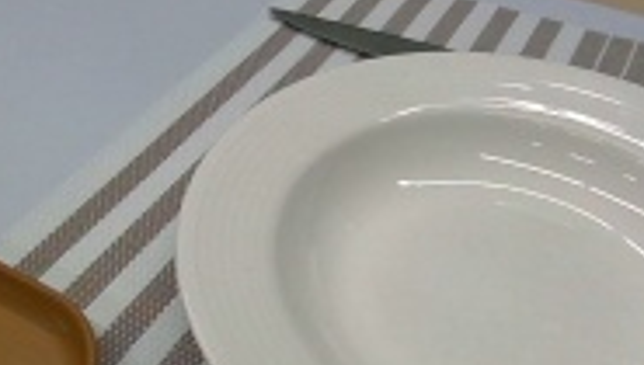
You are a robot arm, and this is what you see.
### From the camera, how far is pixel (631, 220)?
27.4 centimeters.

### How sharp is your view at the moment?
Somewhat soft and blurry.

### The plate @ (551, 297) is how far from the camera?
25.4 centimeters.

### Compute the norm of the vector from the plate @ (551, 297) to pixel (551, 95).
8.7 centimeters.

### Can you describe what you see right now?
I see a shiny white dish on a striped placemat, with part of a dark knife behind it and the corner of an orange-brown object at the lower left.

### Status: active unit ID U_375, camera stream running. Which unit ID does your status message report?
U_375

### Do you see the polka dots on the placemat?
No, the placemat has stripes.

